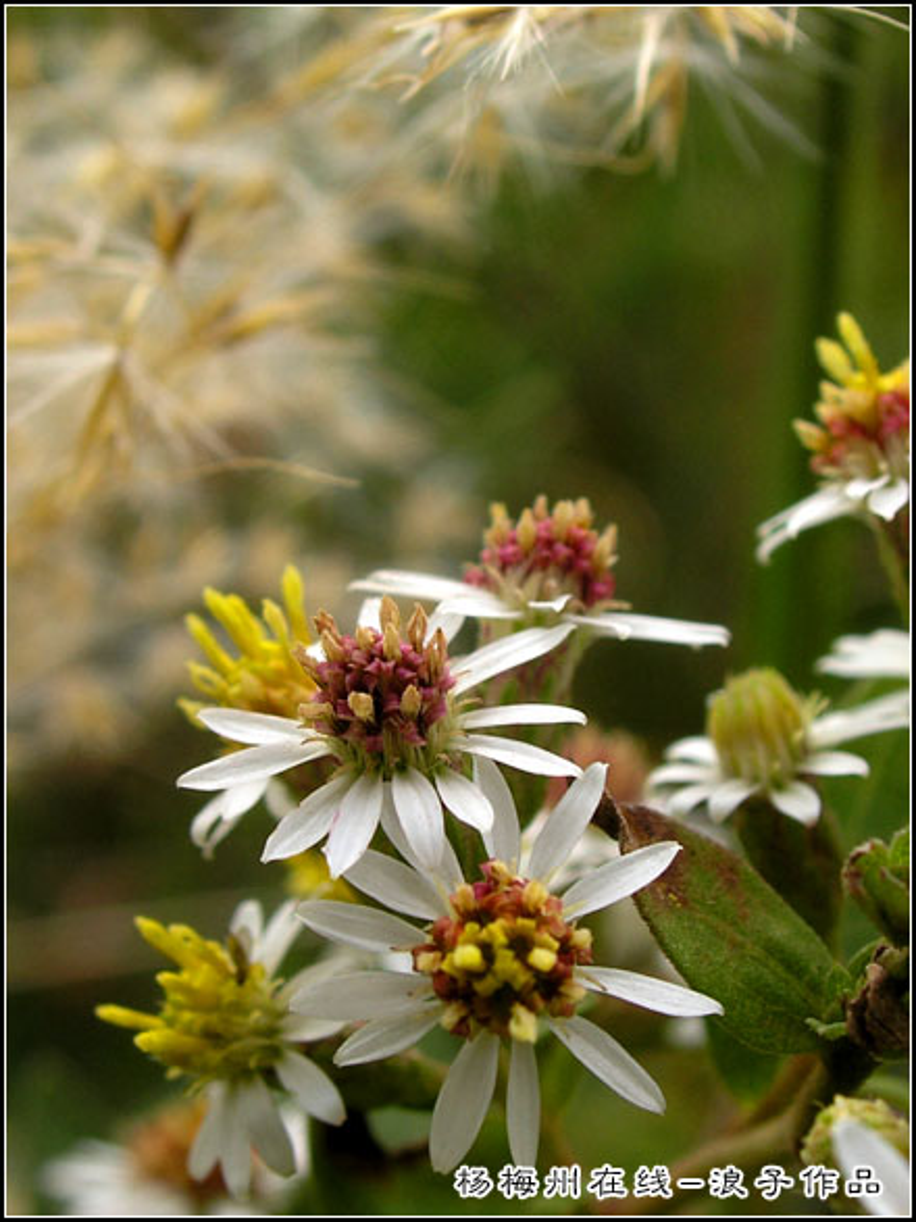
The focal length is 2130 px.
Between the surface at x=377, y=1006 and the surface at x=840, y=1039, the distance is 0.02m.
The camera depth at the green leaf at x=735, y=937 is 0.09m.
From where the picture was taken, the daisy flower center at x=207, y=1010 is about 0.09m away.
